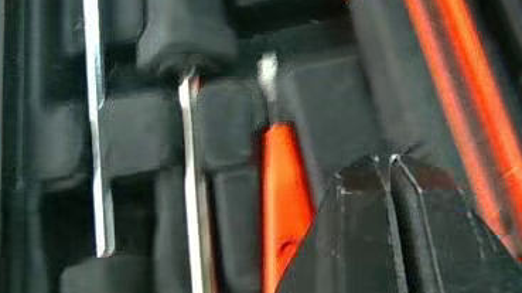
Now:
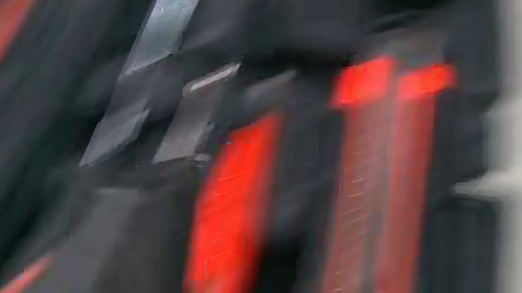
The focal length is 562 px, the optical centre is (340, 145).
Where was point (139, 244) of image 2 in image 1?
on the gripper
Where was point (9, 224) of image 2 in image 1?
out of view
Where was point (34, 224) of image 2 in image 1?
out of view
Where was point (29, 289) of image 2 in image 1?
on the gripper
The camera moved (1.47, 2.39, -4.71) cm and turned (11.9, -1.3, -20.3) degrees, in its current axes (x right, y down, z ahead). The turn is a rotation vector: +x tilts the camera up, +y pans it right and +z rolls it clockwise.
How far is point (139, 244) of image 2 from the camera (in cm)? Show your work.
Match in image 1: it moves with the camera, so can't triangulate
Depth ≈ 7.2 cm
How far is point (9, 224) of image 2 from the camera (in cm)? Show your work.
Match in image 1: out of view, so can't triangulate
Depth ≈ 14.9 cm
